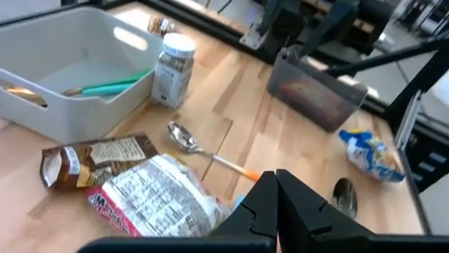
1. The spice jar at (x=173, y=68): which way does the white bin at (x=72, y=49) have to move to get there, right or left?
Right
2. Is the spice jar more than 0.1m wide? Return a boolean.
False
